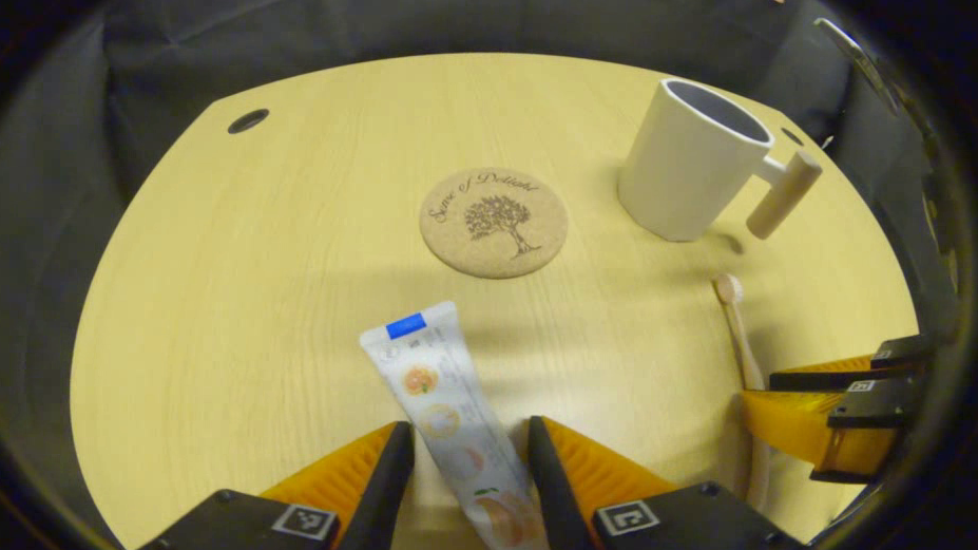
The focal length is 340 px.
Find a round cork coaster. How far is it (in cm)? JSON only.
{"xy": [491, 216], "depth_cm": 21.8}
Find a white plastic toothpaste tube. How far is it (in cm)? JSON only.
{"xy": [416, 346], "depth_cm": 16.6}
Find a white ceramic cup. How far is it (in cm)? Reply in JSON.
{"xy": [702, 140], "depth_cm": 13.1}
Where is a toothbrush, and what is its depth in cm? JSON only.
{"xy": [730, 290], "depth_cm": 18.1}
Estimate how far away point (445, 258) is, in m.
0.202
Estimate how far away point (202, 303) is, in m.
0.187
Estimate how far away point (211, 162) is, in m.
0.277
